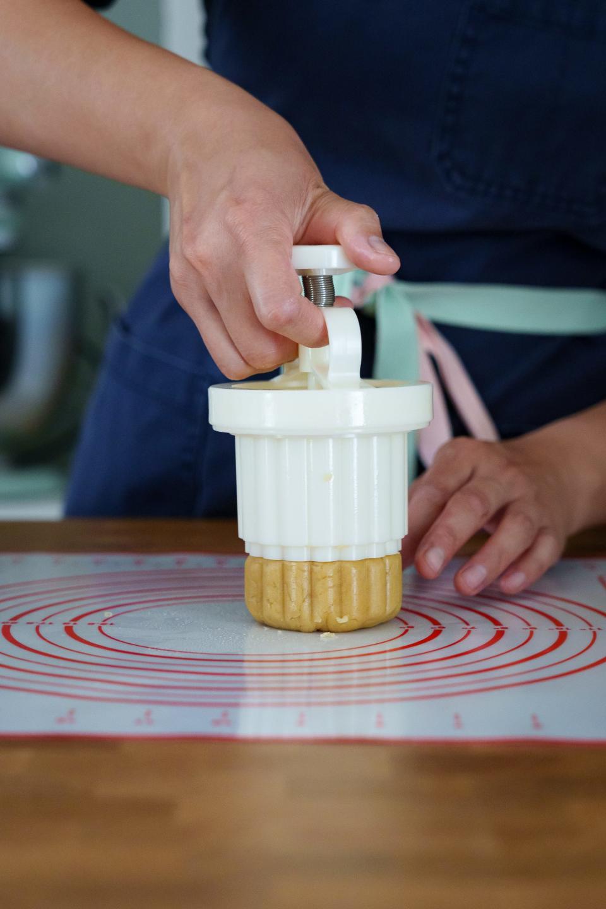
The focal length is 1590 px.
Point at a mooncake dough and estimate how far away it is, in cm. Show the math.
Pixel: (322, 593)
Opposite edges: (244, 593), (401, 593)
Apparent size = 401 − 244 = 157 px
True size ≈ 7.0 cm
Distance = focal length × true size ÷ apparent size = 1590 × 7.0 ÷ 157 = 70.9 cm
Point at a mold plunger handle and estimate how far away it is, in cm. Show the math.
Pixel: (338, 321)
Opposite edges: (318, 246), (338, 386)
Apparent size = √((338 − 318)² + (386 − 246)²) = 141 px
True size ≈ 6.1 cm
Distance = focal length × true size ÷ apparent size = 1590 × 6.1 ÷ 141 = 68.8 cm
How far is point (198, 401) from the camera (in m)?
1.024
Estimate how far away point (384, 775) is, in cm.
56.0
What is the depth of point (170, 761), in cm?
56.9
